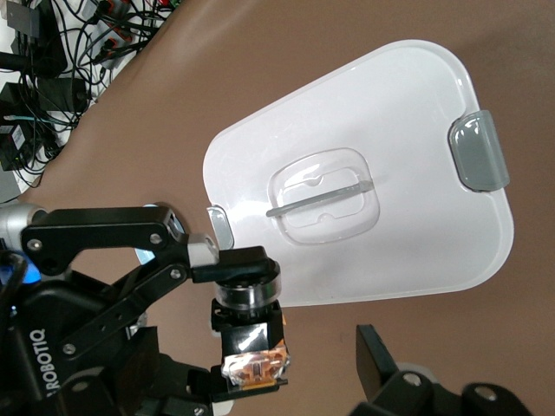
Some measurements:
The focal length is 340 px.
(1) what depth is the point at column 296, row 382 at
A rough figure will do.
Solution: Close to 64 cm.
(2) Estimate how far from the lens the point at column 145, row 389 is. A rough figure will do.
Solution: About 13 cm from the camera.
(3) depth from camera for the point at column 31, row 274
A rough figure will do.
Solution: 15 cm from the camera.
